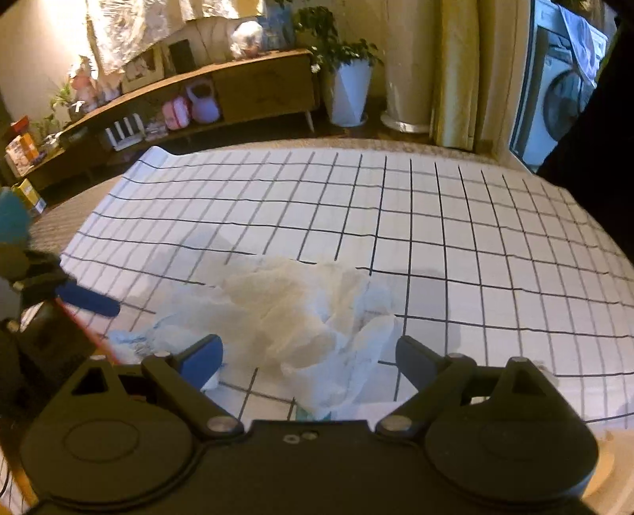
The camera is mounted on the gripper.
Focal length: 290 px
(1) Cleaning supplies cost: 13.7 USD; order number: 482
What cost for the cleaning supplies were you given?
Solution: 13.7 USD
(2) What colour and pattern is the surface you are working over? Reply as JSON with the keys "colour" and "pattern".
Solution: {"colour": "white", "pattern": "dark grid lines"}
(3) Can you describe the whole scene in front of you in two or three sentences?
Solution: I'm looking across a white table covering with a dark grid pattern, with crumpled white, tissue-like material lying near my black gripper. Behind it is a room with a long wooden sideboard holding assorted items, a leafy plant in a tall white pot and a yellowish curtain. A front-loading washing machine shows through an opening on the right, and someone or something dark is at the right edge.
(4) does the camera sit more than 110 mm from the tissue at column 285, row 309
Solution: yes
